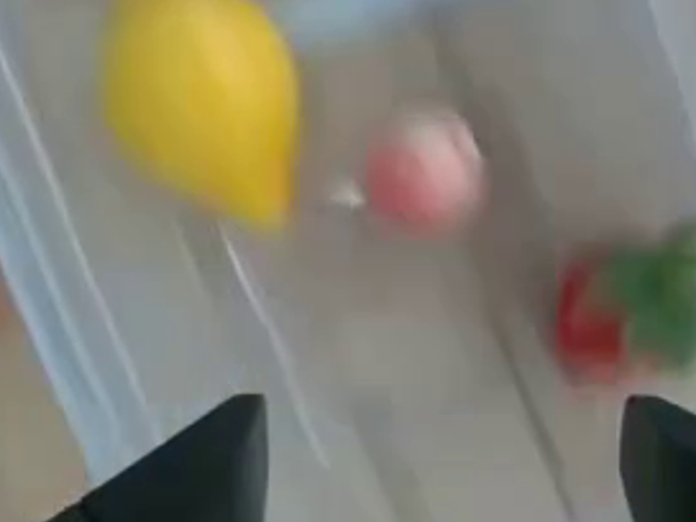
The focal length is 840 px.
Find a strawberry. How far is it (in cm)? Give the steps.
Location: (633, 290)
Edges: (619, 250), (659, 366)
Size in pixels = sqrt((659 - 619)**2 + (366 - 250)**2) = 123 px
Physical size ~ 3.3 cm
Distance = focal length * physical size / size in pixels = 840 * 3.3 / 123 = 22.5 cm
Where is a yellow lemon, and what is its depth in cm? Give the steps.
Location: (200, 85)
Edges: (102, 62), (297, 116)
Size in pixels = sqrt((297 - 102)**2 + (116 - 62)**2) = 202 px
Physical size ~ 5.0 cm
Distance = focal length * physical size / size in pixels = 840 * 5.0 / 202 = 20.8 cm
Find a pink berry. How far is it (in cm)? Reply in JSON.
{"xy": [423, 175], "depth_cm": 21.7}
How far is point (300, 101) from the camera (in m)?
0.218
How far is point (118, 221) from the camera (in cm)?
22.7
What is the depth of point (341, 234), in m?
0.222
